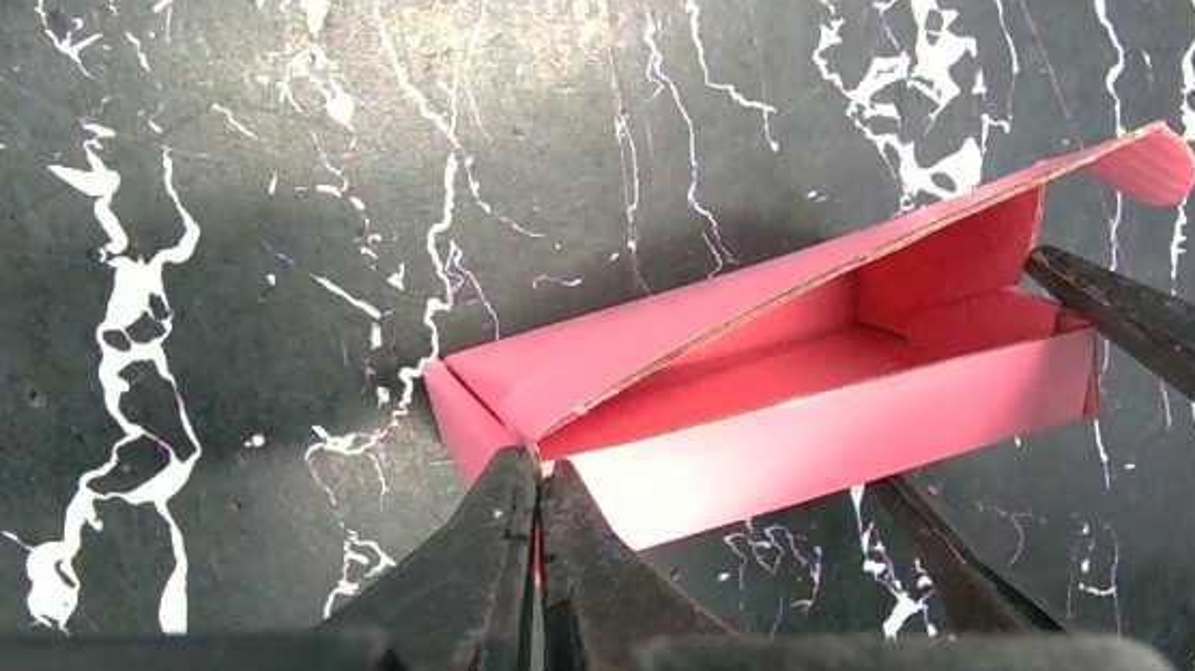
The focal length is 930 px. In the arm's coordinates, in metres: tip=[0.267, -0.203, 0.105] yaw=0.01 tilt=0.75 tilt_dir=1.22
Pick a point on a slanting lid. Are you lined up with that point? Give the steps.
Slanting lid: at (544, 373)
Spot straight below the gripper: (476, 420)
Gap right in the picture ≈ 0.005 m
Gap up in the picture ≈ 0.015 m
Picture right, in the arm's axes = (cos(yaw), sin(yaw)) = (cos(0.01), sin(0.01)) = (1.000, 0.010)
Picture up, in the arm's axes = (-sin(yaw), cos(yaw)) = (-0.010, 1.000)
Move = gap right × picture right + gap up × picture up = 0.005 × (1.000, 0.010) + 0.015 × (-0.010, 1.000) = (0.005, 0.015) m
Goal = tip + move = (0.267, -0.203) + (0.005, 0.015) = (0.272, -0.188) m
Length of the move = √(0.005² + 0.015²) = 0.016 m
Lined up (within 0.02 m)? 0.016 < 0.02, so yes
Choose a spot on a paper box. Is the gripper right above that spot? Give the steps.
Paper box: at (880, 334)
Spot straight below the gripper: (476, 420)
Gap right in the picture ≈ 0.112 m
Gap up in the picture ≈ 0.009 m
Picture right, in the arm's axes = (cos(yaw), sin(yaw)) = (cos(0.01), sin(0.01)) = (1.000, 0.010)
Picture up, in the arm's axes = (-sin(yaw), cos(yaw)) = (-0.010, 1.000)
Move = gap right × picture right + gap up × picture up = 0.112 × (1.000, 0.010) + 0.009 × (-0.010, 1.000) = (0.112, 0.010) m
Goal = tip + move = (0.267, -0.203) + (0.112, 0.010) = (0.379, -0.193) m
Length of the move = √(0.112² + 0.010²) = 0.112 m
Lined up (within 0.02 m)? 0.112 ≥ 0.02, so no
